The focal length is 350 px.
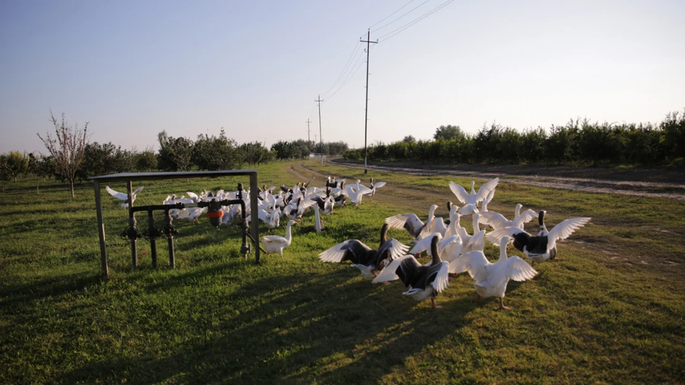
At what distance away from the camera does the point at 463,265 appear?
5.00 m

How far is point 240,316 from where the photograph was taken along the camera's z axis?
4816mm

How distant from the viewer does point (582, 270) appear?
582 cm

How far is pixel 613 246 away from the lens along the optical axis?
6992 millimetres

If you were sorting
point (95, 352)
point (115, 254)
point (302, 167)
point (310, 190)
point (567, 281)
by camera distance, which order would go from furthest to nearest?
point (302, 167), point (310, 190), point (115, 254), point (567, 281), point (95, 352)

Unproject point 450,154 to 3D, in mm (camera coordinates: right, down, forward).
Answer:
(11069, -3910, 35938)

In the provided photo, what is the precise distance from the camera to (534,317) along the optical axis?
4.51m

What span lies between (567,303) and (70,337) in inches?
258

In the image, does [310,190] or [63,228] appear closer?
[63,228]

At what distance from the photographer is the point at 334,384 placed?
344 centimetres

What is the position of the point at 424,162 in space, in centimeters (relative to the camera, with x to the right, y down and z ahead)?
(921, -340, 3959)

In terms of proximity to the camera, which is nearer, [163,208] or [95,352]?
[95,352]

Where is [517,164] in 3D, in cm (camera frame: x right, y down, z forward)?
(1349, -214, 2711)

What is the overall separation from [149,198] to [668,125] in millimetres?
26087

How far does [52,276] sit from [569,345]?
314 inches

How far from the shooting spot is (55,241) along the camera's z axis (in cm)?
923

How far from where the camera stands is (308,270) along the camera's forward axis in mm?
6395

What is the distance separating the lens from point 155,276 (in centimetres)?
600

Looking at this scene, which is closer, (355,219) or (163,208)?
(163,208)

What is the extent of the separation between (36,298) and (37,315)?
62 centimetres

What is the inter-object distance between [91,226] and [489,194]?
12248 mm

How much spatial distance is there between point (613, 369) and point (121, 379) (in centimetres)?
503

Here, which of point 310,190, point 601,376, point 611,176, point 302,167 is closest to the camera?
point 601,376
